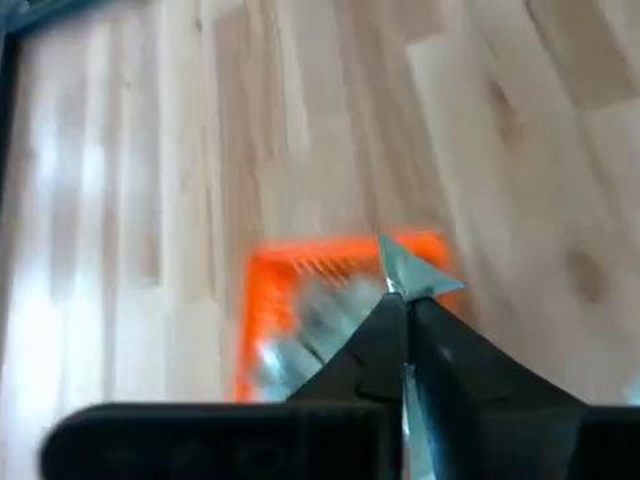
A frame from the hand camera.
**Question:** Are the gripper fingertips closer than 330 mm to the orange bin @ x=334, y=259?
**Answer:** Yes

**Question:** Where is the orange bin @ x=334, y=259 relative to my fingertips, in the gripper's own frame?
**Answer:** 33 mm to the left / 37 mm down / 132 mm forward

